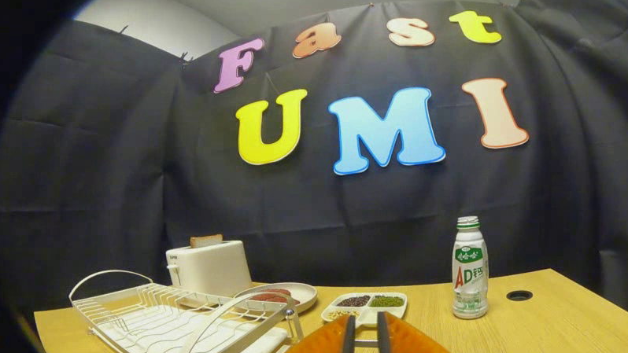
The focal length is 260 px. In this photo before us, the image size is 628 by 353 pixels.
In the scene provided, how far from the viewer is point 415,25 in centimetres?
82.7

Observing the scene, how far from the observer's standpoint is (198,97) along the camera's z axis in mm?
1106

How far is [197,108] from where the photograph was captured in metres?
1.088

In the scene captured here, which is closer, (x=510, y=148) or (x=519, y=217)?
(x=519, y=217)

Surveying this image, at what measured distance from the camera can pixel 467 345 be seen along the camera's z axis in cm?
21.7

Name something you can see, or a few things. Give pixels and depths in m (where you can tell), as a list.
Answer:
- empty dish rack (173, 325)
- bottle (470, 268): 0.306 m

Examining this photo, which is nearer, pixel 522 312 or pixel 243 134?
pixel 522 312

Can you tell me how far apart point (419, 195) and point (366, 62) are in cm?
58.7

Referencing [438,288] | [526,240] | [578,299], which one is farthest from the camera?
[526,240]

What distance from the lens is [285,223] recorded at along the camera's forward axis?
2.727 ft

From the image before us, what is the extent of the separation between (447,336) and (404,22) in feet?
3.892

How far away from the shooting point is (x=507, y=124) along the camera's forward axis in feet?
2.044

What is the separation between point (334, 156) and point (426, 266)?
0.474 meters

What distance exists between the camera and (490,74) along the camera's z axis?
677 mm

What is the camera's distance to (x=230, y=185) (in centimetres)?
93.2

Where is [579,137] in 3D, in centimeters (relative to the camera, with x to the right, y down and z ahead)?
(79.7, -19.8, 47.2)

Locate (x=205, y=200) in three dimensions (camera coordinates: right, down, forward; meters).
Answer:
(-0.435, 0.089, 0.956)

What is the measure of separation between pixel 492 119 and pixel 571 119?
11.88 inches
